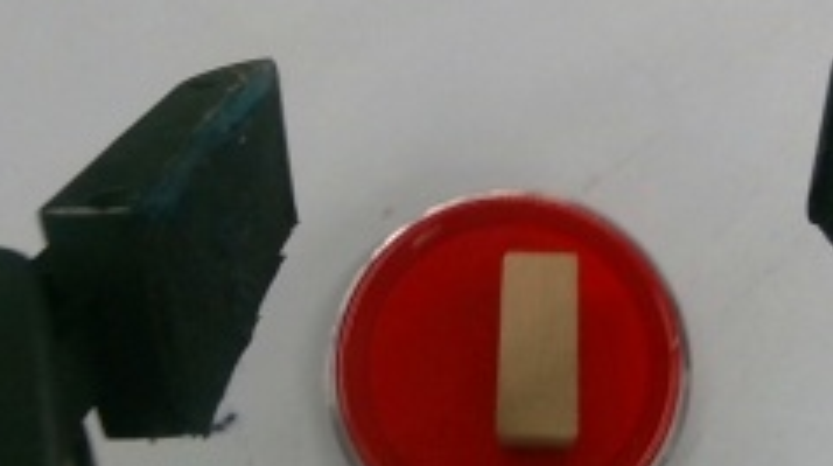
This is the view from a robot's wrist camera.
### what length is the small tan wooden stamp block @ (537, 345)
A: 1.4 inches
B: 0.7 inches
A

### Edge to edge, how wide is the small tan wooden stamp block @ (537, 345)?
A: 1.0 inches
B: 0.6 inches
B

